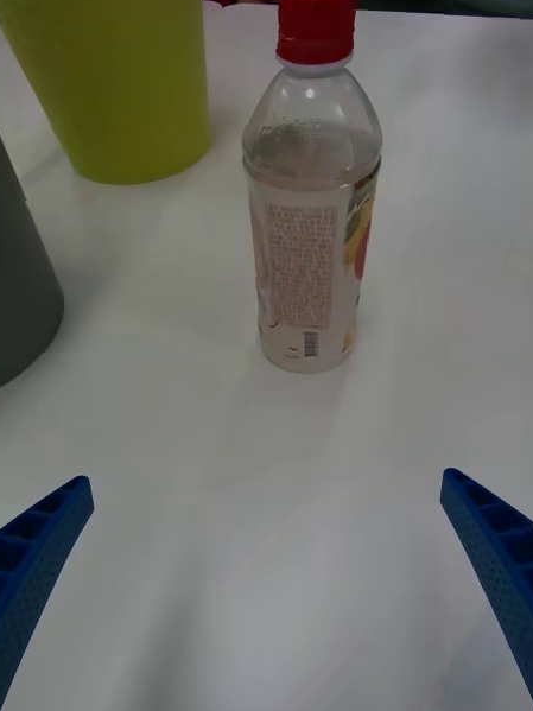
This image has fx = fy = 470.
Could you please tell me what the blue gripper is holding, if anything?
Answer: Nothing at all
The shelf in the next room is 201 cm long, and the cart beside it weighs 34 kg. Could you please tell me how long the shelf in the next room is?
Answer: 201 cm
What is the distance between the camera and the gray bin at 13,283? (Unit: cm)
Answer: I'd say 27.7 cm.
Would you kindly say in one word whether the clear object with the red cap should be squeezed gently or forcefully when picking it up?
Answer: Gently
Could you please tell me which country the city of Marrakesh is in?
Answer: Morocco
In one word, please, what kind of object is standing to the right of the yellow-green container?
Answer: Bottle
